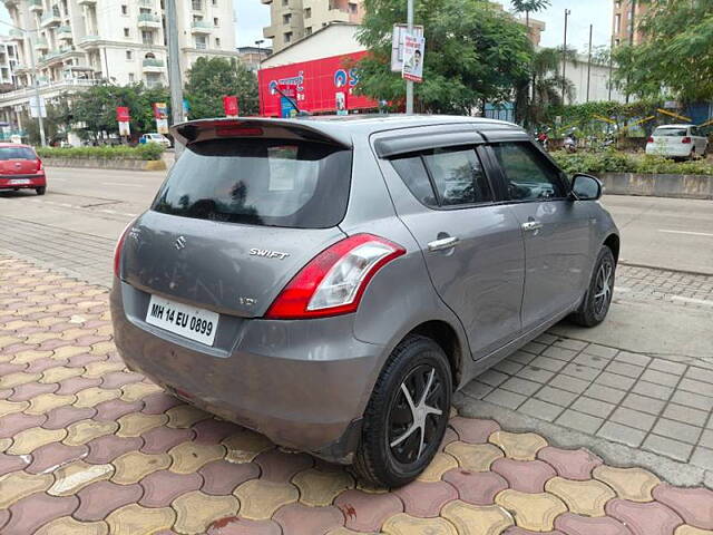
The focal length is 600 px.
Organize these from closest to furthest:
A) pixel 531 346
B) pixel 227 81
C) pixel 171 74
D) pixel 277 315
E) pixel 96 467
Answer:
1. pixel 277 315
2. pixel 96 467
3. pixel 531 346
4. pixel 171 74
5. pixel 227 81

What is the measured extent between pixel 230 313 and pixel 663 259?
6.68 metres

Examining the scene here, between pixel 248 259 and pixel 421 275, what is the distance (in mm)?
749

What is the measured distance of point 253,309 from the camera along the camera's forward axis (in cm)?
236

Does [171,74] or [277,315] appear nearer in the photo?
[277,315]

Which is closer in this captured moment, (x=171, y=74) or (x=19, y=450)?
(x=19, y=450)

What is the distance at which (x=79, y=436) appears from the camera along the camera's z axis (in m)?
3.19

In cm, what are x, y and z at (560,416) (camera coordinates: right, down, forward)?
(113, 82, 331)

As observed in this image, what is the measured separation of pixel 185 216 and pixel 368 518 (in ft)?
5.27

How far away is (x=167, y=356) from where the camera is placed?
2.72 meters

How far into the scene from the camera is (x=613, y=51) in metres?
22.4

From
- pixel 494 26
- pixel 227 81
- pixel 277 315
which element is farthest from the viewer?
pixel 227 81

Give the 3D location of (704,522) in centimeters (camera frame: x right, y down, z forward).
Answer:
(142, 104, 244)

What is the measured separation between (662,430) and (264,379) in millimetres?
2146

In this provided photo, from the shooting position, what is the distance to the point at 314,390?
7.54ft

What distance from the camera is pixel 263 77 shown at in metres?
45.7

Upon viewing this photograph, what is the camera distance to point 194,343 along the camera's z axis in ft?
8.45

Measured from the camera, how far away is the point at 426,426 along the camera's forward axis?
9.12 feet

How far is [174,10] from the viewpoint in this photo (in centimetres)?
1016

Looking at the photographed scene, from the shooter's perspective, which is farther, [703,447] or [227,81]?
[227,81]

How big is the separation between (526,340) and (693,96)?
22.4 meters

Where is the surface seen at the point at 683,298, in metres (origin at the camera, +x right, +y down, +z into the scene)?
(3.13, 0.29, 5.71)

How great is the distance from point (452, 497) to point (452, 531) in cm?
23
